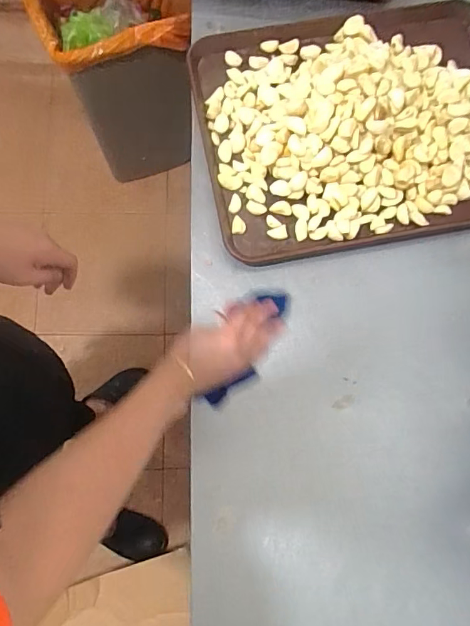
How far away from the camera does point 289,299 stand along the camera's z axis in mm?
613

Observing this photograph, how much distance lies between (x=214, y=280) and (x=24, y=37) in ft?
4.764

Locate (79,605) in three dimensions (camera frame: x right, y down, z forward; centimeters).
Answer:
(-34.7, 65.3, 96.6)

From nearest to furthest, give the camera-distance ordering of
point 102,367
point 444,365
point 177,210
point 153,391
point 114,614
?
point 153,391, point 444,365, point 114,614, point 102,367, point 177,210

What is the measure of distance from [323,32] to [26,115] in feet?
4.082

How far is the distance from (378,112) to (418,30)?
198 mm

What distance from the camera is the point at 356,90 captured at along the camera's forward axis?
0.619 m

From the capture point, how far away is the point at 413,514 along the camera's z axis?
56.9 cm

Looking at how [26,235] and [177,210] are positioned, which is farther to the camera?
[177,210]

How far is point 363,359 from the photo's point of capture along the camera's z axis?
0.604m

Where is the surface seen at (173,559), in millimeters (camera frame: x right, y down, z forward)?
(-141, 566, 1006)

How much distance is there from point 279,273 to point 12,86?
145.7cm

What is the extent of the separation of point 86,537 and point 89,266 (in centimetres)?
118.9

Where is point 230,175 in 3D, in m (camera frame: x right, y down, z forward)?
(-0.008, -0.189, 0.640)

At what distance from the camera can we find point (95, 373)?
1333 millimetres

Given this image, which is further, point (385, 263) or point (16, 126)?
point (16, 126)

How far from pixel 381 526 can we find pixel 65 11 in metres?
1.246

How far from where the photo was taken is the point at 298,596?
1.733ft

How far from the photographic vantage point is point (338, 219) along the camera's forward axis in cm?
63.0

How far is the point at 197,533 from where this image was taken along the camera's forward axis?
1.756 ft

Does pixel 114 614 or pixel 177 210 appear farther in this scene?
pixel 177 210

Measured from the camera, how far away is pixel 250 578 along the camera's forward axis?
524 millimetres

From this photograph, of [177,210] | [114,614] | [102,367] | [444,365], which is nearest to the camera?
[444,365]
